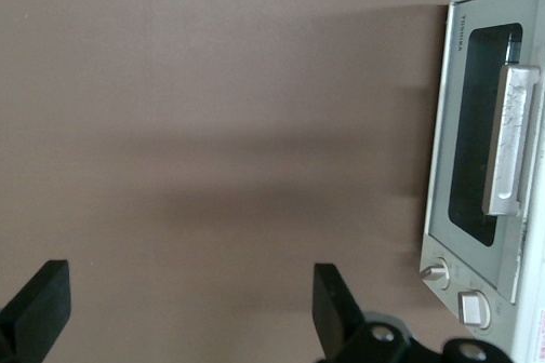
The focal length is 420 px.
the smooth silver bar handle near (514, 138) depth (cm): 36.2
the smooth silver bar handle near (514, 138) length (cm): 13.4
